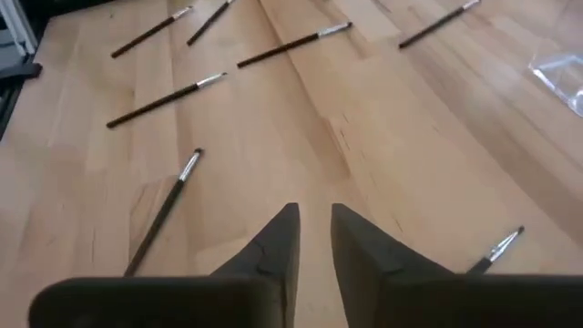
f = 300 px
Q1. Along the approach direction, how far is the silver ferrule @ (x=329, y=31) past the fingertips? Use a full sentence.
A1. Along where the gripper points, the separation between its tips and the silver ferrule @ (x=329, y=31) is 0.30 m.

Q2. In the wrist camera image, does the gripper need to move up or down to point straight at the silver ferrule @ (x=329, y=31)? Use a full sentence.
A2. In the wrist camera frame, the gripper points at the silver ferrule @ (x=329, y=31) by going up.

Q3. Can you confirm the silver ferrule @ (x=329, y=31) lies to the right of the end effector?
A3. Yes

